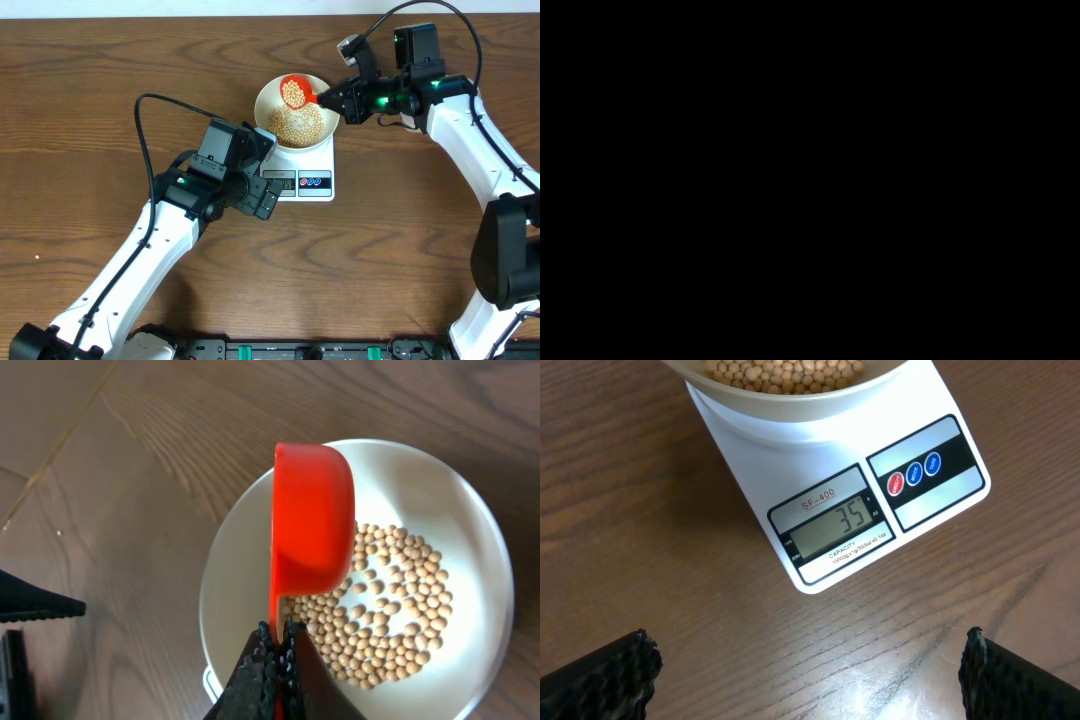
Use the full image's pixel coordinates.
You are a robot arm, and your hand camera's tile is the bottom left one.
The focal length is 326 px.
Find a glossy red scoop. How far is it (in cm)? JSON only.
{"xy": [314, 510], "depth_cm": 9.8}
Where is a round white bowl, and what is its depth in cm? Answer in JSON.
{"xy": [243, 560], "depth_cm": 23.0}
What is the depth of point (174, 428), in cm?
50.1
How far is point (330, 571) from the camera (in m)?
0.100
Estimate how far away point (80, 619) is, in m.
0.462
